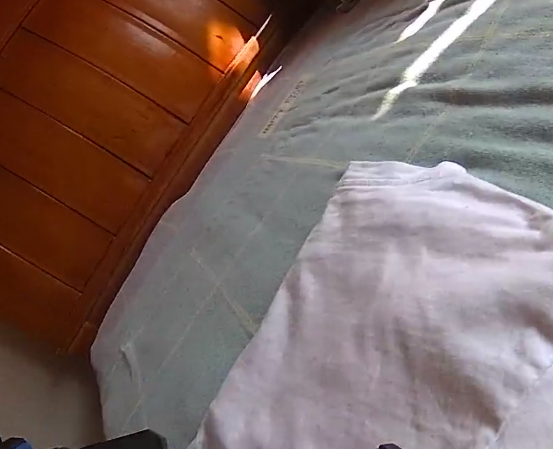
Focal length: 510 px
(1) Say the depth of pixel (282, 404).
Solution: 239 mm
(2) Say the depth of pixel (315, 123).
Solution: 502 mm
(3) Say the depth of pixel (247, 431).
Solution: 247 mm
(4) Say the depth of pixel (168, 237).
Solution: 665 mm
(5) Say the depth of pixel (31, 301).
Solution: 886 mm
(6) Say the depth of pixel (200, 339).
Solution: 406 mm
